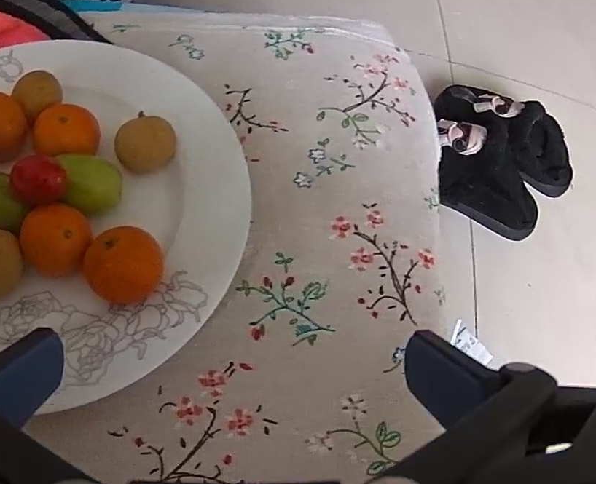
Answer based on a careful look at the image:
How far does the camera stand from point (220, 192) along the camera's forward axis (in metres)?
0.239

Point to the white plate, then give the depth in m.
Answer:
[212,184], 0.242 m

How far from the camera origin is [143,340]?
19.8cm

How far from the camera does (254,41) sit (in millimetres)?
318

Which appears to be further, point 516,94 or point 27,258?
point 516,94

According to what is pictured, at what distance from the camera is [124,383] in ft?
0.612

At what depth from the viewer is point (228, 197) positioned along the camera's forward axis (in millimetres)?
238

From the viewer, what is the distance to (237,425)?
202mm

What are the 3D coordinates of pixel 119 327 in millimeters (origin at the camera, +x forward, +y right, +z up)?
(201, -69, -34)

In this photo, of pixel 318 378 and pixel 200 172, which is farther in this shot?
pixel 200 172

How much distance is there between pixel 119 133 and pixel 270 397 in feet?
0.439

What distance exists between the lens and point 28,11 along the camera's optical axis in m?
0.267

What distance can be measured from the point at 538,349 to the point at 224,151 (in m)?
0.533

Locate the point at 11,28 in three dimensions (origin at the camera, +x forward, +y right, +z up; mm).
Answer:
(266, -164, 123)

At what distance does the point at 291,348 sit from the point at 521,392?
147 millimetres

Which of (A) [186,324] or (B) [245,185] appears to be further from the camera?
(B) [245,185]

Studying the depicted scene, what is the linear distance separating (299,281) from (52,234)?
0.108 metres

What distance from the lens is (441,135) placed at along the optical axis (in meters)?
0.662
